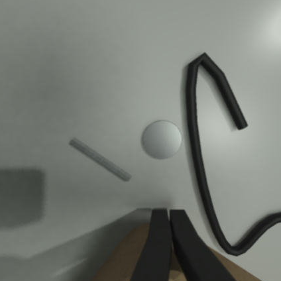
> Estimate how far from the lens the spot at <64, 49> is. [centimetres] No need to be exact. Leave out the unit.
11
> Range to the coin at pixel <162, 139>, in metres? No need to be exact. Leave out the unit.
0.11
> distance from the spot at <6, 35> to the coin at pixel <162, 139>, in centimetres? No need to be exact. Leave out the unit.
9
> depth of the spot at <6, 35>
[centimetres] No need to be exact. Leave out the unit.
11
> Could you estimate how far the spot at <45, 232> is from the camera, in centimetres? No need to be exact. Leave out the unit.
13
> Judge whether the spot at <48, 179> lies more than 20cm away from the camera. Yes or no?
no
